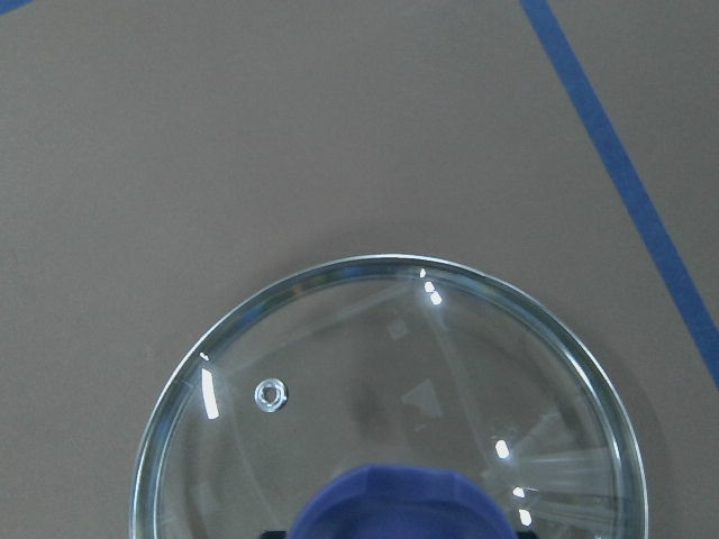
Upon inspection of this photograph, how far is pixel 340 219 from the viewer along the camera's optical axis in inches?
8.21

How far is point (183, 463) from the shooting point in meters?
0.199

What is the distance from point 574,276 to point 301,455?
12.7cm

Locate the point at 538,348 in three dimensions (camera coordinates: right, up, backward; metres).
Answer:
(0.069, -0.030, -0.200)

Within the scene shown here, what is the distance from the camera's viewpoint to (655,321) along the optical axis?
0.666 feet

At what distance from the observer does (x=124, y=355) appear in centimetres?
20.5

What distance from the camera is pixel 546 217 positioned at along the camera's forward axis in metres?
0.207

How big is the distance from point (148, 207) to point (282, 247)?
2.23 inches

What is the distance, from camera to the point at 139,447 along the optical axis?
198 millimetres

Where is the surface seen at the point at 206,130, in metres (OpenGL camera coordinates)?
(-0.063, 0.057, -0.213)

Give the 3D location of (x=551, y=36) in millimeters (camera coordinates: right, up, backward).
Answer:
(79, 97, -214)

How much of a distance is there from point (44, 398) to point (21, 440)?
0.018 metres

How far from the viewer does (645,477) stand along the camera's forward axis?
19.6 centimetres

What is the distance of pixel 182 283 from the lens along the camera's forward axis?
207mm

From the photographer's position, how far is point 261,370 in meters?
0.201

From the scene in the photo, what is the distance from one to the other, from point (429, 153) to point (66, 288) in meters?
0.155

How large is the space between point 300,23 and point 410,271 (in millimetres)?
113

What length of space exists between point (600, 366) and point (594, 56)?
125 mm
